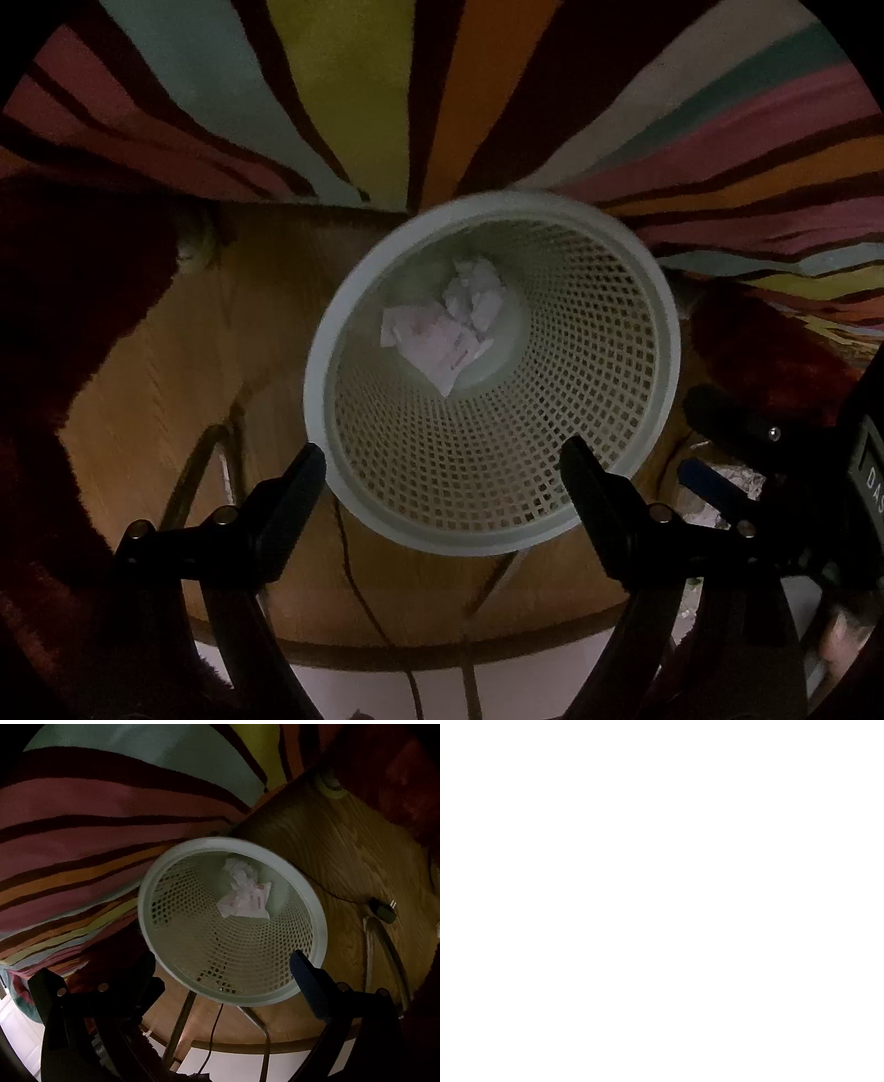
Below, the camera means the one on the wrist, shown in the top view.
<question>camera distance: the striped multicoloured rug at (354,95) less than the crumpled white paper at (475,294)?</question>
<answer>Yes.</answer>
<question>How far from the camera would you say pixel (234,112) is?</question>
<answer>7.1 cm.</answer>
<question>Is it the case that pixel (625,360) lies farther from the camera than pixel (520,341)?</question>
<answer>No.</answer>
